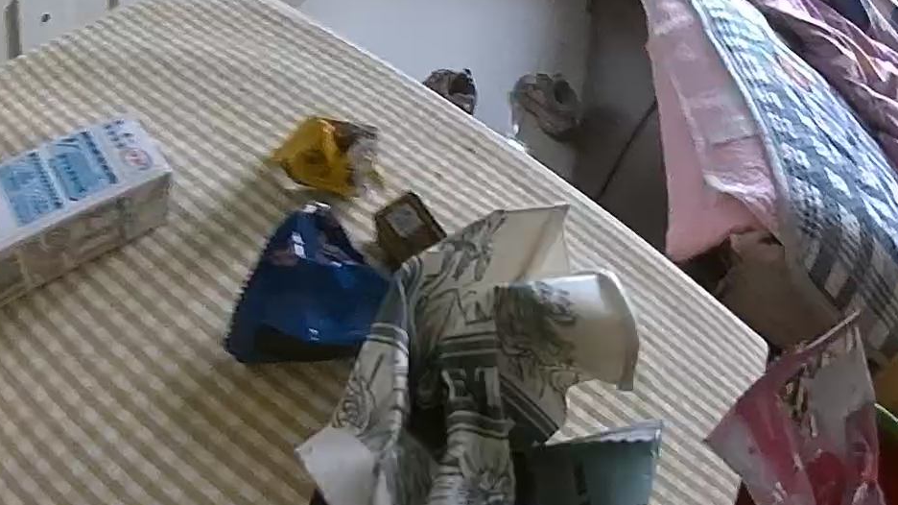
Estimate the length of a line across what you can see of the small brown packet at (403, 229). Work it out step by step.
Actual size: about 3.0 cm
Edges: (376, 248), (430, 211)
Apparent size = sqrt((430 - 376)^2 + (248 - 211)^2) = 65 px
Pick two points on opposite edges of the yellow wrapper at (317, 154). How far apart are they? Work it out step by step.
Actual size: about 5.3 cm
Edges: (280, 145), (372, 167)
Apparent size = sqrt((372 - 280)^2 + (167 - 145)^2) = 95 px
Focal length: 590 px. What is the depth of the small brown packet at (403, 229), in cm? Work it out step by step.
Distance from the camera = focal length * actual size / apparent size = 590 * 3.0 / 65 = 27.2 cm
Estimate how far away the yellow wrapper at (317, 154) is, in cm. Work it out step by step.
Distance from the camera = focal length * actual size / apparent size = 590 * 5.3 / 95 = 32.9 cm
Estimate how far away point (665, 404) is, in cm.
32.6
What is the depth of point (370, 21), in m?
1.283
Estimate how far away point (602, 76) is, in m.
1.310
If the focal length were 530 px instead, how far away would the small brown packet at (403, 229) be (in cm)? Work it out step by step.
Distance from the camera = focal length * actual size / apparent size = 530 * 3.0 / 65 = 24.5 cm
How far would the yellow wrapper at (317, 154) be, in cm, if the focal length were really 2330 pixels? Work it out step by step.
Distance from the camera = focal length * actual size / apparent size = 2330 * 5.3 / 95 = 130.0 cm
